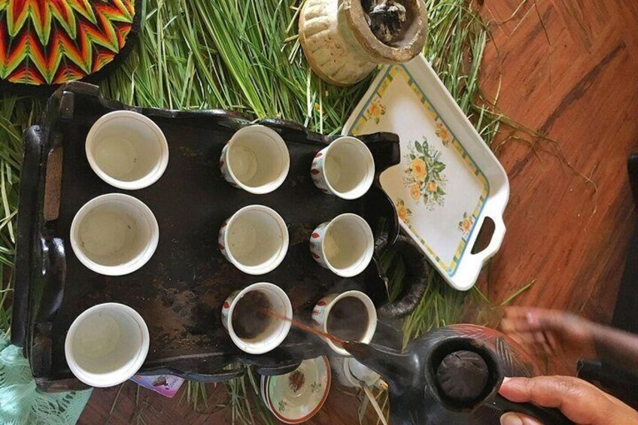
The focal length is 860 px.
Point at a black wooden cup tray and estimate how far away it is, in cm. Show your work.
Pixel: (183, 242)
Opposite edges: (18, 242), (391, 242)
Span in pixels = 391 − 18 = 373 px
Physical span ≈ 34.1 cm
Distance from the camera = focal length × physical span / span in pixels = 860 × 34.1 / 373 = 78.6 cm
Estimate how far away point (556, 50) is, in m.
1.237
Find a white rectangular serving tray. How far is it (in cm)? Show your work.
Pixel: (435, 168)
Opposite edges: (393, 66), (476, 278)
Span in pixels = √((476 − 393)² + (278 − 66)²) = 228 px
Physical span ≈ 28.5 cm
Distance from the camera = focal length × physical span / span in pixels = 860 × 28.5 / 228 = 107.5 cm
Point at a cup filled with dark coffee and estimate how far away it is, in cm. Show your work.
Pixel: (257, 317)
Opposite edges: (237, 346), (278, 286)
Span in pixels = √((278 − 237)² + (346 − 286)²) = 73 px
Physical span ≈ 6.8 cm
Distance from the camera = focal length × physical span / span in pixels = 860 × 6.8 / 73 = 80.1 cm
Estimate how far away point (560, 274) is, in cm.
121.9
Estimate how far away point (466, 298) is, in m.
1.099
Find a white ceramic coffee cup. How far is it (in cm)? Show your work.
Pixel: (114, 234)
Opposite edges: (71, 238), (159, 230)
Span in pixels = √((159 − 71)² + (238 − 230)²) = 88 px
Physical span ≈ 7.8 cm
Distance from the camera = focal length × physical span / span in pixels = 860 × 7.8 / 88 = 76.2 cm
